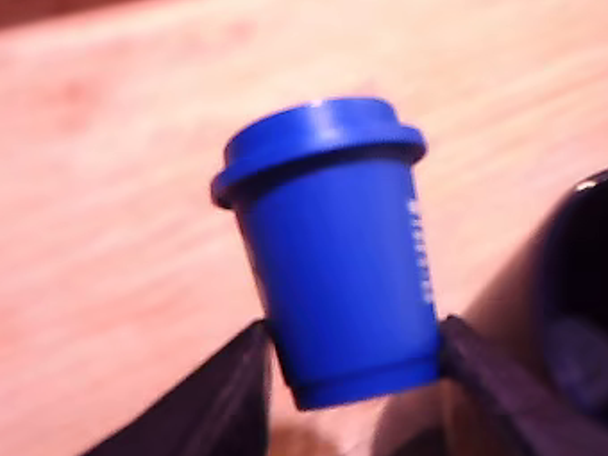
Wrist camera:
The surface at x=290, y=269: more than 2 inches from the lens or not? yes
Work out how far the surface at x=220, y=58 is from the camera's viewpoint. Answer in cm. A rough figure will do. roughly 28 centimeters
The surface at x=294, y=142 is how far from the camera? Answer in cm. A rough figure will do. roughly 11 centimeters
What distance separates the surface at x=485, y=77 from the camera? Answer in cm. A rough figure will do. roughly 31 centimeters
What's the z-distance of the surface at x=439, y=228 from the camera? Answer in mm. roughly 266 millimeters
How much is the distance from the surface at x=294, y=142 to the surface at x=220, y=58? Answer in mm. roughly 176 millimeters
